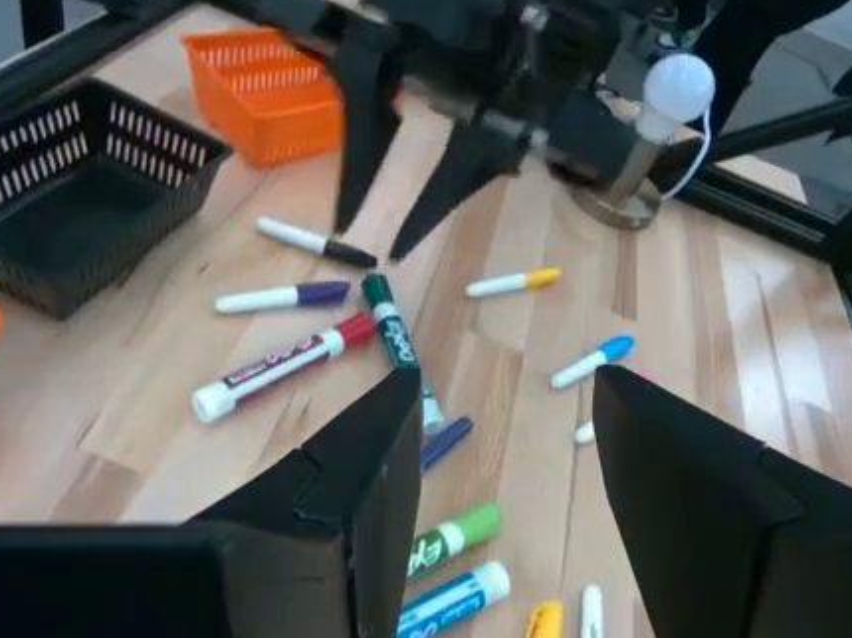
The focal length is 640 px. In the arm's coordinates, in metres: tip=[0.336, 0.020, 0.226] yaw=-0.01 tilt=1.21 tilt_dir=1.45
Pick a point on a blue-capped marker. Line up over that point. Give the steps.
Blue-capped marker: pixel (617, 347)
Going straight down, the gripper lands: below the image
Gap right in the image ~ 0.173 m
Gap up in the image ~ 0.255 m
Image right, in the arm's axes = (cos(yaw), sin(yaw)) = (cos(-0.01), sin(-0.01)) = (1.000, -0.010)
Image up, in the arm's axes = (-sin(yaw), cos(yaw)) = (0.010, 1.000)
Move = gap right * image right + gap up * image up = 0.173 * (1.000, -0.010) + 0.255 * (0.010, 1.000) = (0.176, 0.253) m
New position = tip + move = (0.336, 0.020) + (0.176, 0.253) = (0.512, 0.273) m
Length of the move = sqrt(0.176**2 + 0.253**2) = 0.308 m
Lined up to begin with (within 0.02 m)? 0.308 >= 0.02, so no
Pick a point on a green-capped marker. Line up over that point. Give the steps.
Green-capped marker: pixel (379, 298)
Going straight down, the gripper lands: below the image
Gap right in the image ~ -0.005 m
Gap up in the image ~ 0.246 m
Image right, in the arm's axes = (cos(yaw), sin(yaw)) = (cos(-0.01), sin(-0.01)) = (1.000, -0.010)
Image up, in the arm's axes = (-sin(yaw), cos(yaw)) = (0.010, 1.000)
Move = gap right * image right + gap up * image up = -0.005 * (1.000, -0.010) + 0.246 * (0.010, 1.000) = (-0.003, 0.246) m
New position = tip + move = (0.336, 0.020) + (-0.003, 0.246) = (0.333, 0.266) m
Length of the move = sqrt((-0.003)**2 + 0.246**2) = 0.246 m
Lined up to begin with (within 0.02 m)? 0.246 >= 0.02, so no
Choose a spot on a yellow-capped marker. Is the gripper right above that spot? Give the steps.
Yellow-capped marker: pixel (541, 278)
Going straight down, the gripper lands: below the image
Gap right in the image ~ 0.119 m
Gap up in the image ~ 0.313 m
Image right, in the arm's axes = (cos(yaw), sin(yaw)) = (cos(-0.01), sin(-0.01)) = (1.000, -0.010)
Image up, in the arm's axes = (-sin(yaw), cos(yaw)) = (0.010, 1.000)
Move = gap right * image right + gap up * image up = 0.119 * (1.000, -0.010) + 0.313 * (0.010, 1.000) = (0.122, 0.312) m
New position = tip + move = (0.336, 0.020) + (0.122, 0.312) = (0.458, 0.332) m
Length of the move = sqrt(0.122**2 + 0.312**2) = 0.335 m
Lined up (within 0.02 m)? 0.335 >= 0.02, so no
